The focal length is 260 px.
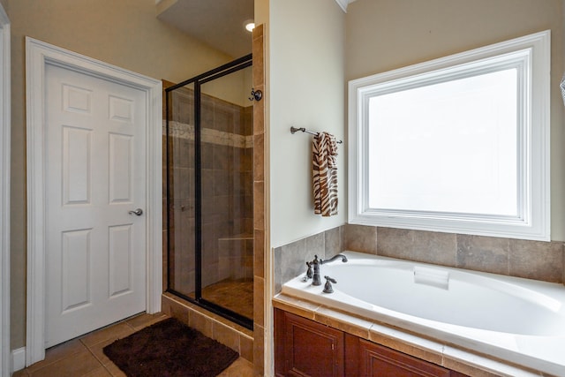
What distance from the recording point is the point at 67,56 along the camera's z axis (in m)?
1.80

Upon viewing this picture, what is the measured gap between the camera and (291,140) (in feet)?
5.46

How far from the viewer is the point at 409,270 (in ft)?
6.23

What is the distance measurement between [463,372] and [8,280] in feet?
7.59

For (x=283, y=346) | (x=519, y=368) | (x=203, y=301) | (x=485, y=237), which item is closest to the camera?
(x=519, y=368)

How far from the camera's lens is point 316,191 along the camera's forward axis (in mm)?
1814

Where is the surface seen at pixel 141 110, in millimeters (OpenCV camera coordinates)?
(-1258, -694, 2295)

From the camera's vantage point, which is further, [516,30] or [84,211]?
[84,211]

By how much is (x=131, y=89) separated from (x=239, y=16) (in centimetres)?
120

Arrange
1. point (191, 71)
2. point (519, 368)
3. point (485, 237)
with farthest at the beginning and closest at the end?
point (191, 71), point (485, 237), point (519, 368)

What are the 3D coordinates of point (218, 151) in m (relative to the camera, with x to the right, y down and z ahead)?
(-0.62, -0.36, 2.48)

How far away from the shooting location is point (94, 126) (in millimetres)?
1996

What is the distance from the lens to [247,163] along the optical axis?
223 cm

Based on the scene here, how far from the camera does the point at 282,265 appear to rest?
157cm

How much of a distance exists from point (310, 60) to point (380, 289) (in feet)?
5.83

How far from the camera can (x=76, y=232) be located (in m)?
1.93

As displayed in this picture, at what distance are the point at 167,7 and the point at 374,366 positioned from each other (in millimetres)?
2965

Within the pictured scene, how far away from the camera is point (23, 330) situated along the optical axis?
1627 millimetres

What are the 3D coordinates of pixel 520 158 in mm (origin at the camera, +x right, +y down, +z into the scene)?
(1553, -196, 1677)

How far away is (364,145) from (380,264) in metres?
1.02

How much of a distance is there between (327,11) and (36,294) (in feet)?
9.49

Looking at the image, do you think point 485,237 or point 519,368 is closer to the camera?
point 519,368

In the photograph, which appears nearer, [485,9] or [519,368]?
[519,368]
